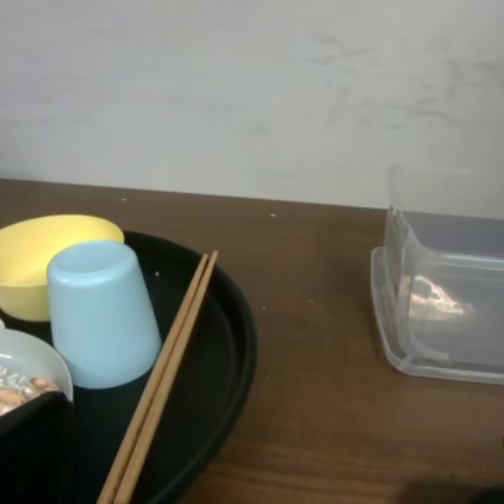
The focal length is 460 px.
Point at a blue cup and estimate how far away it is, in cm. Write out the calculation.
Pixel: (105, 336)
Endpoints: (79, 243), (119, 383)
Apparent size = sqrt((119 - 79)^2 + (383 - 243)^2) = 146 px
Real size ≈ 10.1 cm
Depth = focal length * real size / apparent size = 460 * 10.1 / 146 = 31.8 cm
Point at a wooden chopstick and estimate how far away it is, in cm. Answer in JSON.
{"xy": [118, 468], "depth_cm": 25.5}
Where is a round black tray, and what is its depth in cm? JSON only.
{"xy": [212, 385], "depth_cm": 32.5}
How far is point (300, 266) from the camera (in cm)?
48.2
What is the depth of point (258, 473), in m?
0.269
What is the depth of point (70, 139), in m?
0.613
